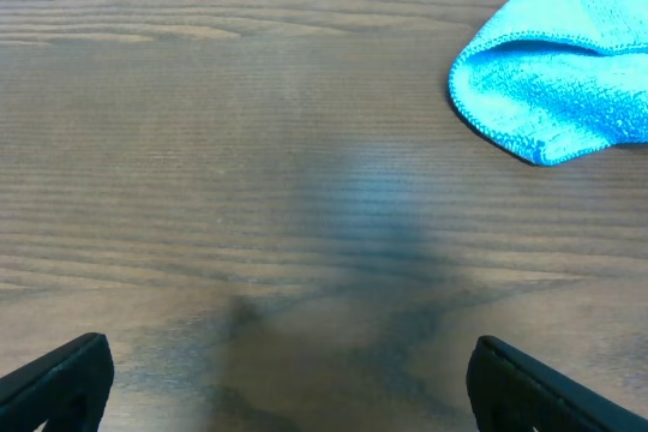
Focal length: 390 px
To line the gripper up with the blue terry cloth near x=559, y=76 in its own frame, it must move 0.049 meters up.
In the pointing direction, the distance still to close between the jaws and the blue terry cloth near x=559, y=76 is 0.150 meters.
The blue terry cloth near x=559, y=76 is positioned to the gripper's right.
